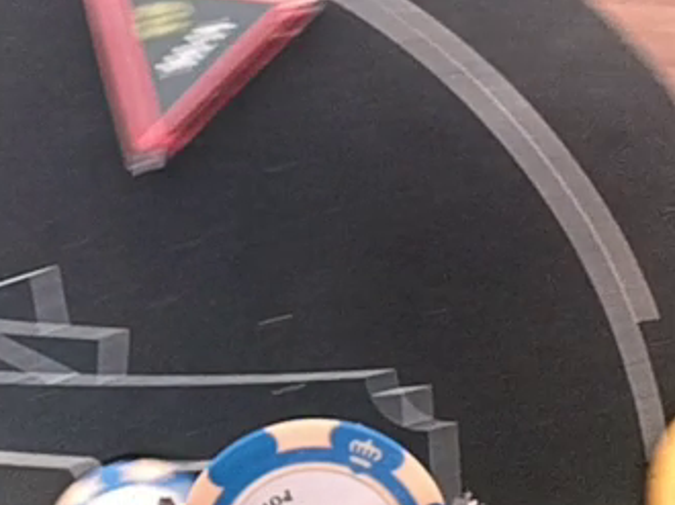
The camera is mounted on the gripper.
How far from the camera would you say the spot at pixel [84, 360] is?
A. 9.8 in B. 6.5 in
B
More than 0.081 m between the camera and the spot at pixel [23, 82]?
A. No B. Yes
B
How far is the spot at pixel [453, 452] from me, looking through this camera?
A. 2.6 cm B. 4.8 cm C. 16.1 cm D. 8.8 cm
C
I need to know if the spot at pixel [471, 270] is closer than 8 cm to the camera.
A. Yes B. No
B
